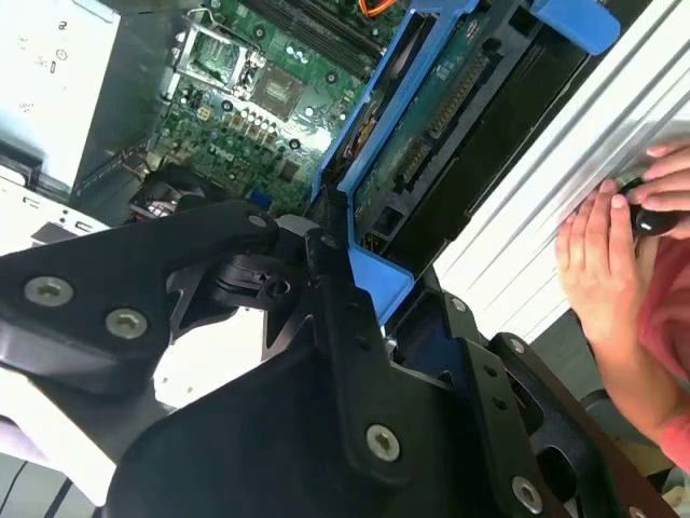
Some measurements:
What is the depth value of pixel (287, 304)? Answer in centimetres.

10.9 cm.

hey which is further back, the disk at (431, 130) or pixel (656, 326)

Pixel (656, 326).

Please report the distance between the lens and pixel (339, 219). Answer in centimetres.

13.1 cm.

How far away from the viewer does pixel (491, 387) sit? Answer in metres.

0.087 m.

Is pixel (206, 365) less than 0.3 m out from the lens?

Nope.

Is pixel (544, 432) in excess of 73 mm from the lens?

Yep.

